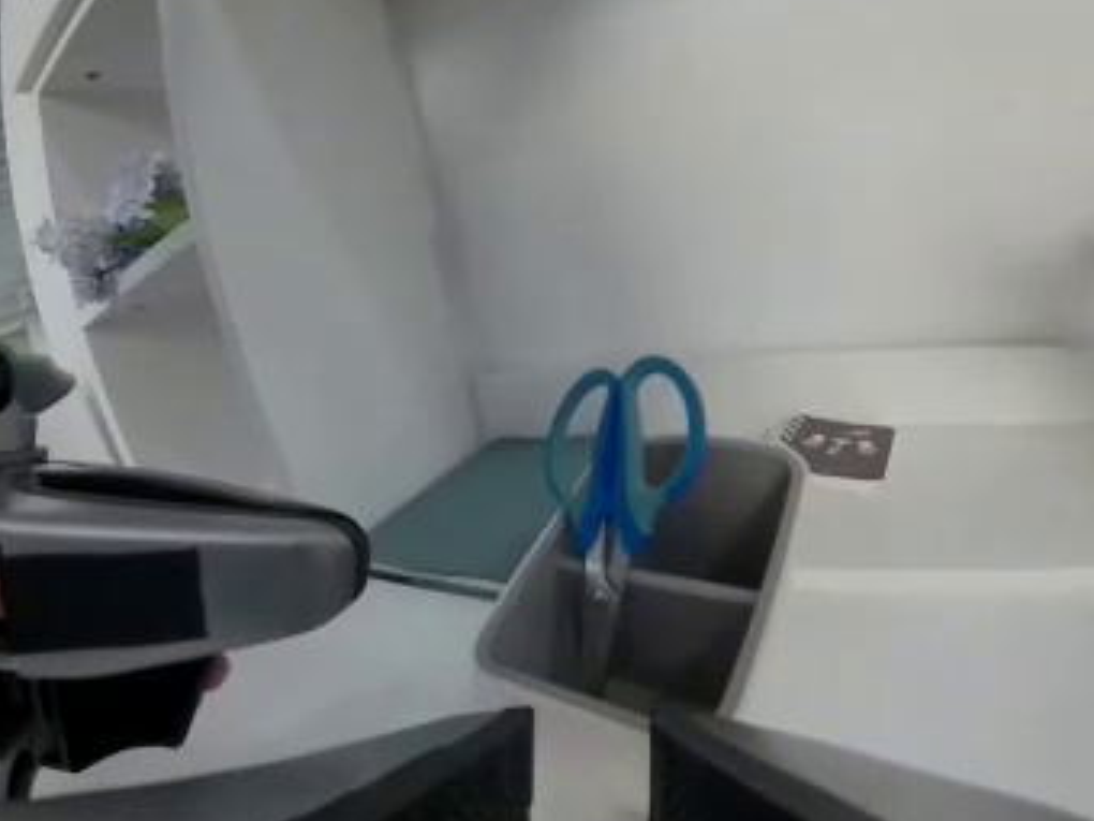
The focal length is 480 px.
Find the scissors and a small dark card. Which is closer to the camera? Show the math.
Scissors: pixel (616, 507), depth ≈ 17.6 cm
Small dark card: pixel (834, 452), depth ≈ 32.6 cm
Comparison: 17.6 < 32.6
Closer: scissors
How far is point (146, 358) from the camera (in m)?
0.381
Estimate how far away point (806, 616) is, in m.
0.223
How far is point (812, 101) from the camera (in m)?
0.303
